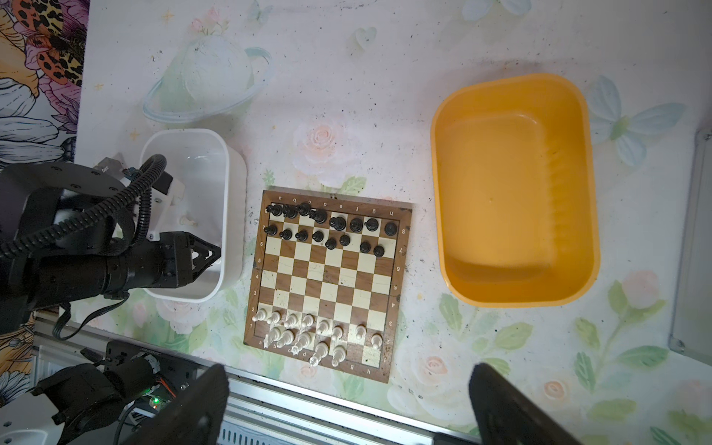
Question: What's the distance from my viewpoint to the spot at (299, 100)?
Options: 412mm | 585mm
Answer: 412mm

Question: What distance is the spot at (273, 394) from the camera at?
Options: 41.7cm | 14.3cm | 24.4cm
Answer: 41.7cm

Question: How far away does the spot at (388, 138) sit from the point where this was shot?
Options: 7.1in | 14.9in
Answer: 14.9in

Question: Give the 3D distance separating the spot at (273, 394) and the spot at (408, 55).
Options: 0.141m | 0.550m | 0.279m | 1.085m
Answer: 0.550m

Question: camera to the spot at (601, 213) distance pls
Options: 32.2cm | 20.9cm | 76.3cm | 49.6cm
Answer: 32.2cm

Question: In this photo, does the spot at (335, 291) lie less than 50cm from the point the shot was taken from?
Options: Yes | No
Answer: Yes

